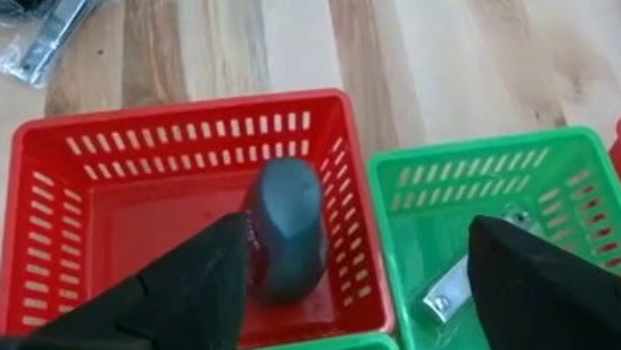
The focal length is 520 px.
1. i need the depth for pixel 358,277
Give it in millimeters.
233 millimeters.
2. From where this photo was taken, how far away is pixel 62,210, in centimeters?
25 centimeters.
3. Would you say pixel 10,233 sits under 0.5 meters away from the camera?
Yes.
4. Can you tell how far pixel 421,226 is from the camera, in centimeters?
28 centimeters.
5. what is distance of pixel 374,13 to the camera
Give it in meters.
0.33 meters.
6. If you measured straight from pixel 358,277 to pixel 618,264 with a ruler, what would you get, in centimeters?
12 centimeters.
